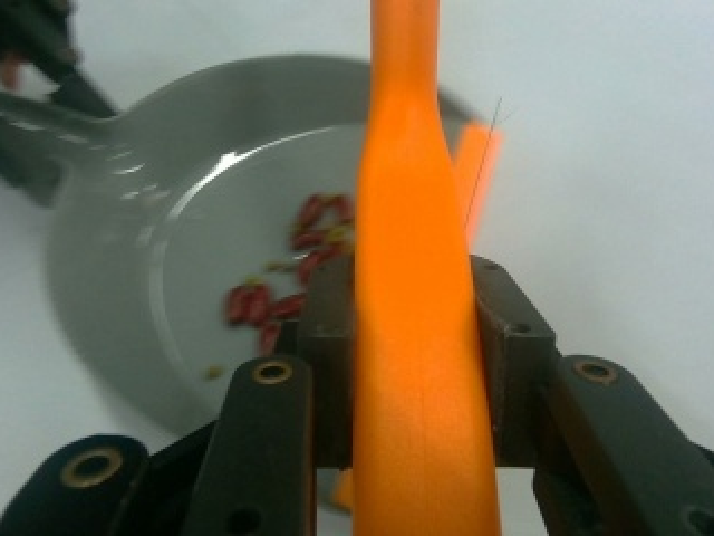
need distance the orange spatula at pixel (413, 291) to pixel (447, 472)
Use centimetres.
Roughly 3 cm in a straight line.

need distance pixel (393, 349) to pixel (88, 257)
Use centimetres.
Roughly 19 cm in a straight line.

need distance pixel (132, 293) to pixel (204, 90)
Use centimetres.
Roughly 10 cm in a straight line.

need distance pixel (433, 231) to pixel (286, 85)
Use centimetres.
Roughly 18 cm in a straight line.

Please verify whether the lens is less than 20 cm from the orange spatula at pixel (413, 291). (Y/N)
Y

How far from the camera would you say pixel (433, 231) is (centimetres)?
The camera is 10 cm from pixel (433, 231).

